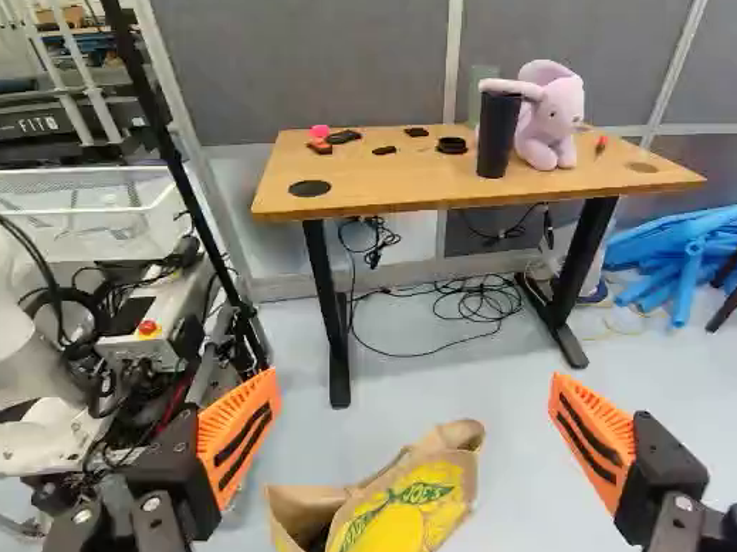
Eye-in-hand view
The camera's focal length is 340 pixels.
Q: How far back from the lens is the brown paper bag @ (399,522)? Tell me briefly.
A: The brown paper bag @ (399,522) sits 68.7 cm from the camera.
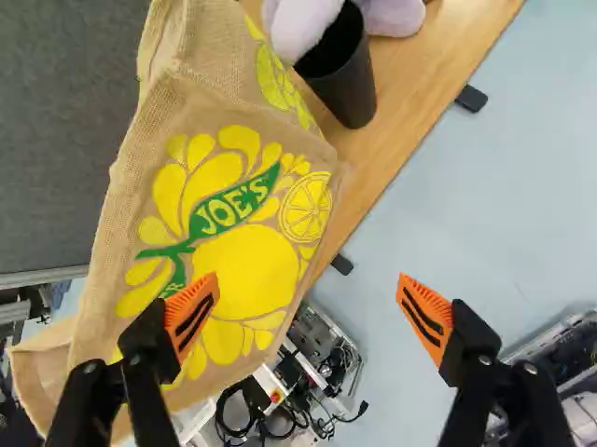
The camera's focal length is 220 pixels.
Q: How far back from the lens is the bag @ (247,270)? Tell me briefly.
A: The bag @ (247,270) sits 35.3 cm from the camera.
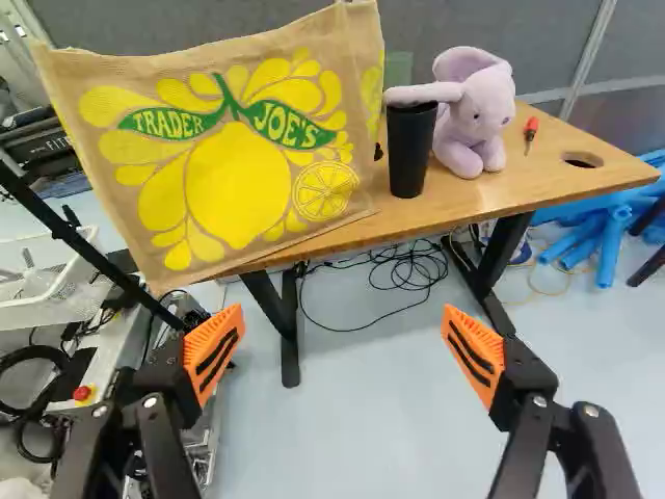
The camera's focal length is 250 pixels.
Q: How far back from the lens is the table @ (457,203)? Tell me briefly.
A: The table @ (457,203) sits 49.6 cm from the camera.
